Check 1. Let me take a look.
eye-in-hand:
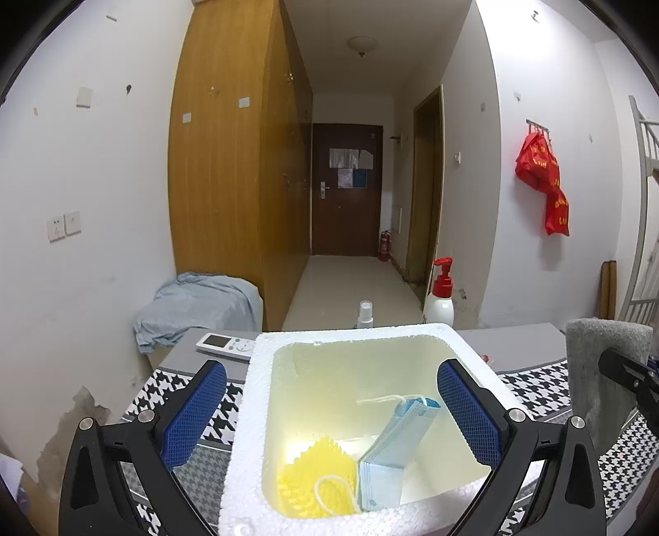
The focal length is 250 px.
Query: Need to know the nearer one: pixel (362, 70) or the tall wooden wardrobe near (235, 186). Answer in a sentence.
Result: I'd say the tall wooden wardrobe near (235, 186).
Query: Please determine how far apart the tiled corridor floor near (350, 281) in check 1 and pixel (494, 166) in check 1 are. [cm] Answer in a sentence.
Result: The distance is about 203 cm.
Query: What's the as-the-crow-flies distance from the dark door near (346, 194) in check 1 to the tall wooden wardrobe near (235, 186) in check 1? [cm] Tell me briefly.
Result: Somewhere around 261 cm.
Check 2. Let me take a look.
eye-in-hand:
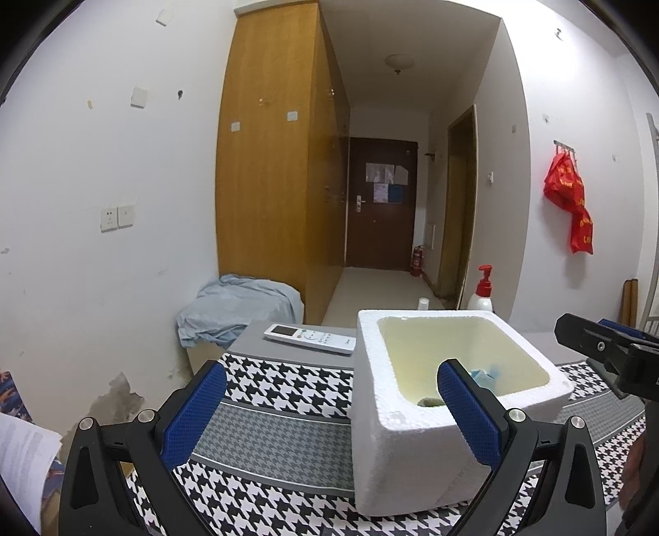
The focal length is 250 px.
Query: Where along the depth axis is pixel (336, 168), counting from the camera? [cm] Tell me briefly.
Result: 238 cm or so.
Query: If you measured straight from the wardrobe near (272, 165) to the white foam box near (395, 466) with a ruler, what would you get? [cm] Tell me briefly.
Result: About 144 cm, straight-line.
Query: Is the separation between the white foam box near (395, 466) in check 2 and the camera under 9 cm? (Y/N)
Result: N.
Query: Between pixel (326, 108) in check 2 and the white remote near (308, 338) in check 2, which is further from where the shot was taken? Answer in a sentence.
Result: My answer is pixel (326, 108) in check 2.
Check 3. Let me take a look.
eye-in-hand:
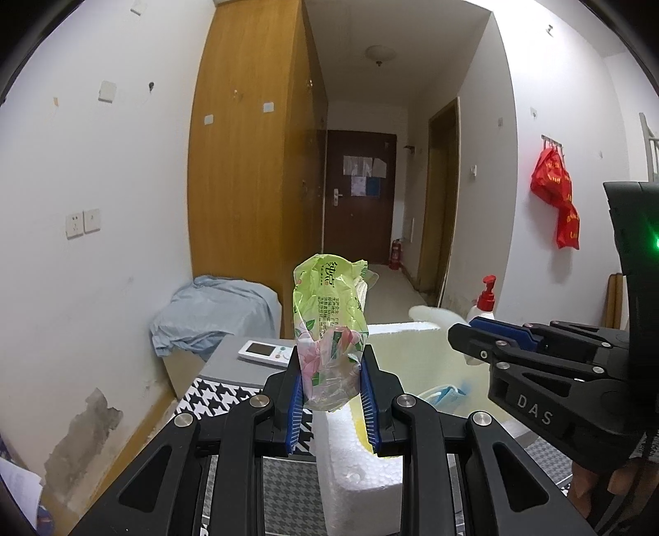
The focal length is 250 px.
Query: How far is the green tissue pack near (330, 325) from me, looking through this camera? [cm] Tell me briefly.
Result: Somewhere near 11 cm.
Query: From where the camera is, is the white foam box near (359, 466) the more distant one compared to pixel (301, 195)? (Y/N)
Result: N.
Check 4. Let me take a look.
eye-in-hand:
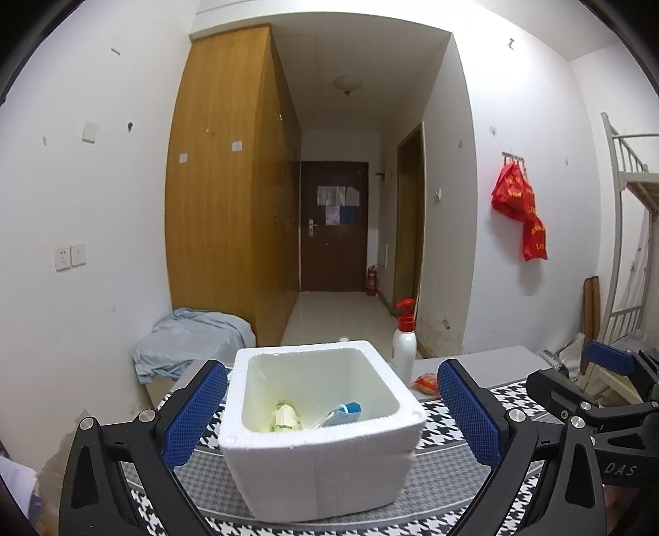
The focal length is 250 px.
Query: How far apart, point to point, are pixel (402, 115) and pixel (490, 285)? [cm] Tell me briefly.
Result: Close to 214 cm.
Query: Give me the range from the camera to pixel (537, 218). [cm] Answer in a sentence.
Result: It's about 115 cm away.
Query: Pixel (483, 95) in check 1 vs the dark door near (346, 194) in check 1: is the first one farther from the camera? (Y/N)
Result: N.
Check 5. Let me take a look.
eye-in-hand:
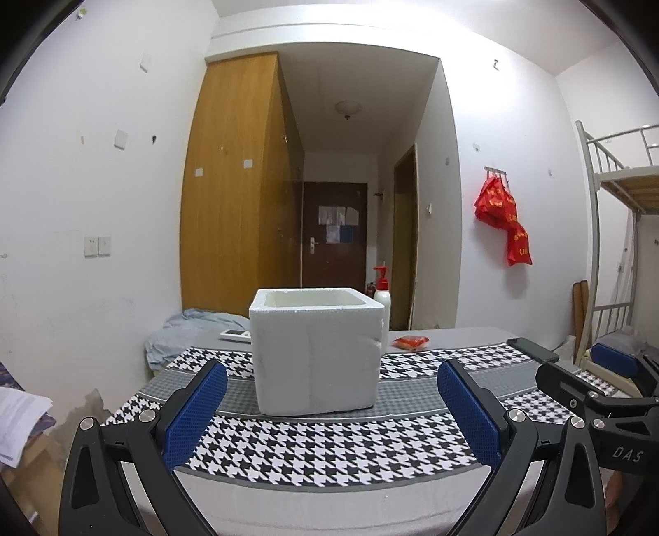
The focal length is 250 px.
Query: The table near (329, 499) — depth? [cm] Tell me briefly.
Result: Roughly 19 cm from the viewpoint.
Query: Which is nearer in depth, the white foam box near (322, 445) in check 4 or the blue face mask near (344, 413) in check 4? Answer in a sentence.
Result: The white foam box is nearer the lens.
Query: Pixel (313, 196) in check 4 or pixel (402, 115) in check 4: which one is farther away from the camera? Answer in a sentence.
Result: Pixel (313, 196) in check 4, it's more distant.
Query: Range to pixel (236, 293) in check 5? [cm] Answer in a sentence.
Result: That's 154 cm.
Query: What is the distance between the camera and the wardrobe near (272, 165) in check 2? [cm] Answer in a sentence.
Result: The wardrobe near (272, 165) in check 2 sits about 127 cm away.
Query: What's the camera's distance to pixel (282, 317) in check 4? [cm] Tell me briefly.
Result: Around 240 cm.
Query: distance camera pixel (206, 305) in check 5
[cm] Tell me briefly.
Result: Maybe 155 cm.
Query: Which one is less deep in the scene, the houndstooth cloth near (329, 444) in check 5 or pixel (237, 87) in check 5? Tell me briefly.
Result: Going with the houndstooth cloth near (329, 444) in check 5.
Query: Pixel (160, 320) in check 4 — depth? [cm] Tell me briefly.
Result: 125 cm or so.
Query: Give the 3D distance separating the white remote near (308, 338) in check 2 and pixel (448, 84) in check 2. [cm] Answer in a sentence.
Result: I get 308 cm.
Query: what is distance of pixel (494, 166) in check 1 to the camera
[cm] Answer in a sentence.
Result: It's roughly 106 cm from the lens.
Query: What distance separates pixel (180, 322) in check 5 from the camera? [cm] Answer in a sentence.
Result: It's about 138 cm away.
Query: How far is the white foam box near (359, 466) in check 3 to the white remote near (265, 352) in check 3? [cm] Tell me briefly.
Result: roughly 37 cm
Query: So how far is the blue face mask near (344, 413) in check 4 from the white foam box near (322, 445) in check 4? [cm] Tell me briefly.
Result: Roughly 10 cm.
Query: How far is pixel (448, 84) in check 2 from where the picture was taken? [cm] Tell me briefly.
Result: Approximately 193 cm.
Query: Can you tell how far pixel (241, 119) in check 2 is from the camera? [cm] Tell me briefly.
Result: 119 cm from the camera.
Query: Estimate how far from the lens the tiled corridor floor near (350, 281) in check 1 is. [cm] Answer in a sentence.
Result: It's about 288 cm away.
